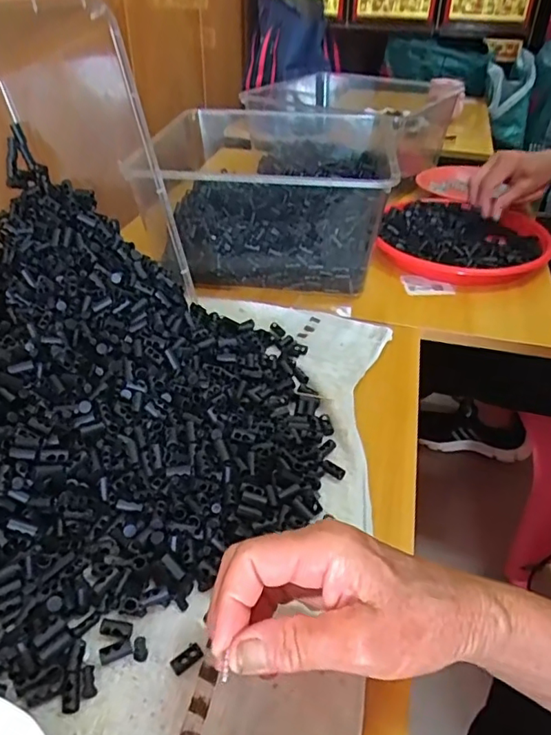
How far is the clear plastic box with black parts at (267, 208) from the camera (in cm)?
68.6
